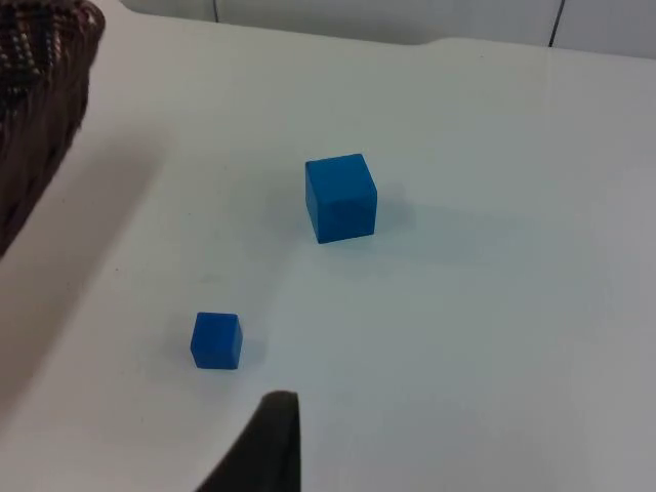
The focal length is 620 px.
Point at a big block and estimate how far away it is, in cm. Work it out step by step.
Location: (341, 197)
Endpoints: (335, 157), (347, 238)
Span in pixels = √((347 − 335)² + (238 − 157)²) = 82 px
Real span ≈ 6.8 cm
Depth = focal length × real span ÷ span in pixels = 620 × 6.8 ÷ 82 = 51.4 cm
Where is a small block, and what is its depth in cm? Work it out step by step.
Location: (215, 341)
Endpoints: (216, 313), (216, 369)
Span in pixels = 369 − 313 = 56 px
Real span ≈ 4.0 cm
Depth = focal length × real span ÷ span in pixels = 620 × 4.0 ÷ 56 = 44.3 cm
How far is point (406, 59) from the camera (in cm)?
70.1
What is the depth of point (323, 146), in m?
0.606
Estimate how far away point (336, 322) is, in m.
0.471
